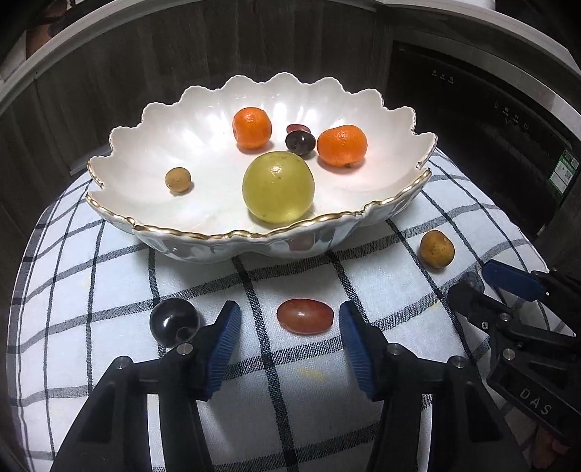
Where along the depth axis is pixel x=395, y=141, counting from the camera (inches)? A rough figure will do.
7 in or so.
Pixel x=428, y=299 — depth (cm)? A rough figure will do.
Around 12 cm.
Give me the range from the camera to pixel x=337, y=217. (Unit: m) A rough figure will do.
The camera is 0.07 m from pixel x=337, y=217.
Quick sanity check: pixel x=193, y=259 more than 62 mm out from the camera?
yes
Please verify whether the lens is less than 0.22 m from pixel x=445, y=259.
yes
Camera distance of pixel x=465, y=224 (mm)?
I'd estimate 164 mm.
